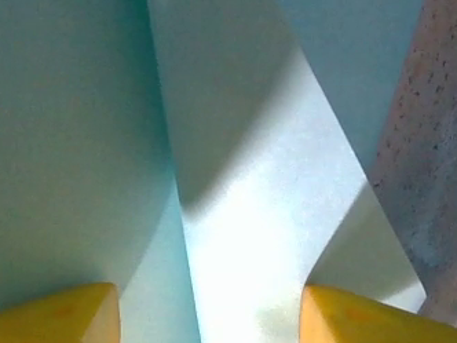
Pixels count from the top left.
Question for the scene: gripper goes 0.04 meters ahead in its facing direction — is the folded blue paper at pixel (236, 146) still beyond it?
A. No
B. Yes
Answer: A. No
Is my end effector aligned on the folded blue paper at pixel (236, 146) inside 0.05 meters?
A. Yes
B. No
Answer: A. Yes
